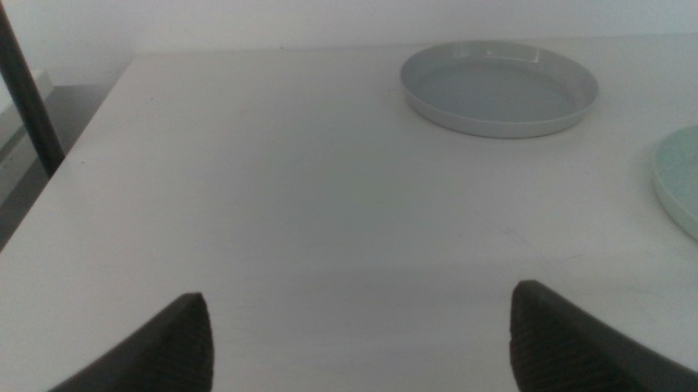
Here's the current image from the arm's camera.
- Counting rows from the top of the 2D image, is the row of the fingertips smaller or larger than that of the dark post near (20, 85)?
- Larger
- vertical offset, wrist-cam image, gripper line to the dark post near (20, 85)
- Up by 0.7 inches
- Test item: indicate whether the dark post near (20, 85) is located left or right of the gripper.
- Left
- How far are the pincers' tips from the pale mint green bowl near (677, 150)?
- 15.3 inches
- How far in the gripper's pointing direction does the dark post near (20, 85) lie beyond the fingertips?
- 10.7 inches
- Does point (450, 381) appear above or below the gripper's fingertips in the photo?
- Below
